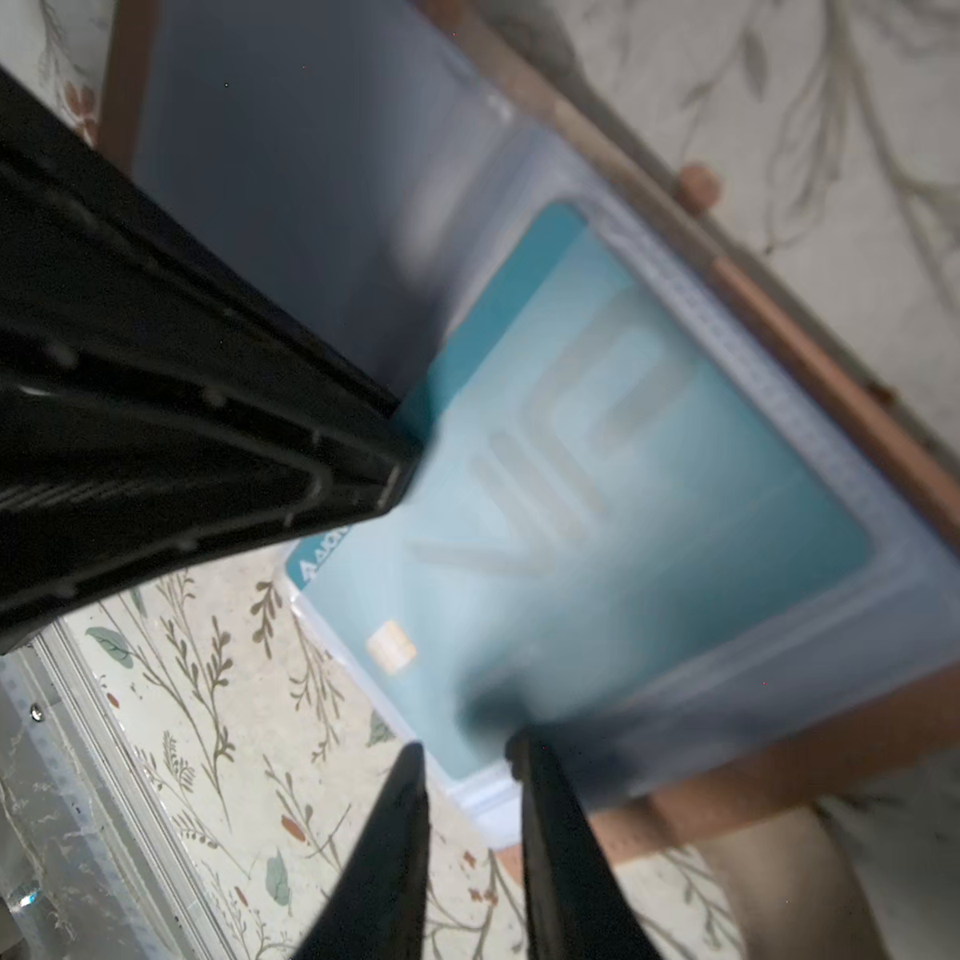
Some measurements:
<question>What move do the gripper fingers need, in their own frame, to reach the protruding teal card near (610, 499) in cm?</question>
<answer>Should be 1.7 cm to the right, 5.2 cm up and 0.2 cm forward.</answer>
